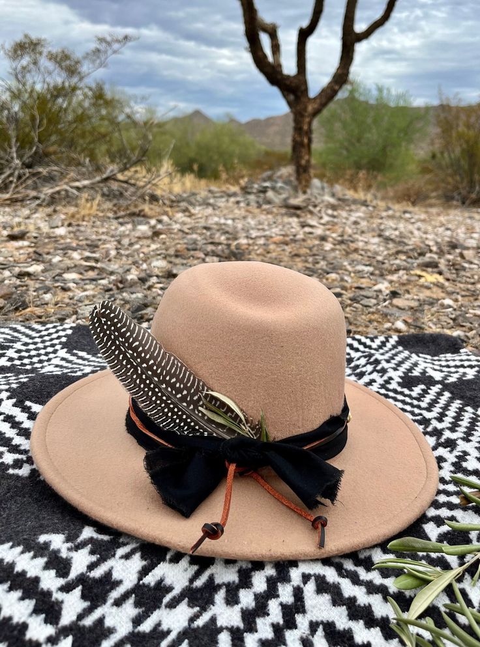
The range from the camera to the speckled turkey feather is 70.2 cm.
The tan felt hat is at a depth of 70.4 cm.
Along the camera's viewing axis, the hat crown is 69.8 cm out.
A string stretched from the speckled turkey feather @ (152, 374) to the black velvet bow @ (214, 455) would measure 8.5 cm.
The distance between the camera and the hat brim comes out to 67.8 cm.
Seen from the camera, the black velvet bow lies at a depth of 69.0 cm.
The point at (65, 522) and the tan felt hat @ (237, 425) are 16.2 cm apart.
